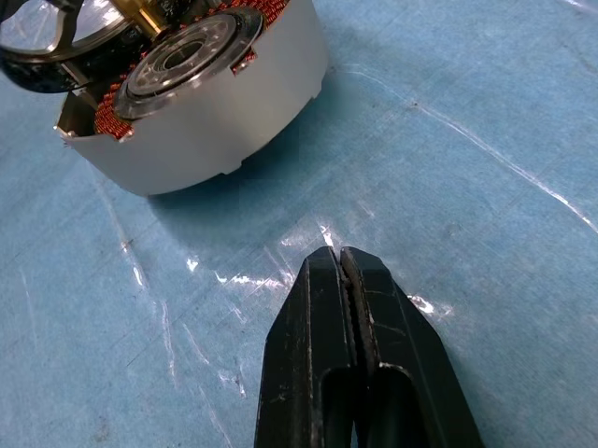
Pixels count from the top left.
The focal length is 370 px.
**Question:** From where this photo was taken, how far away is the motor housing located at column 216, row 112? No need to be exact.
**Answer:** About 104 mm.

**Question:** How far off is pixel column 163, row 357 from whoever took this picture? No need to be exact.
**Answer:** About 115 mm.

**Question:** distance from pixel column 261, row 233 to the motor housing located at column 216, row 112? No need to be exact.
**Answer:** About 41 mm.

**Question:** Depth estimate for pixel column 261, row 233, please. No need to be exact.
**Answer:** About 122 mm.

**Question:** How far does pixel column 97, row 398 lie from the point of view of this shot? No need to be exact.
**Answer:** About 116 mm.

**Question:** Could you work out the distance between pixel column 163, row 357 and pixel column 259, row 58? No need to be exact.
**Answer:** About 94 mm.

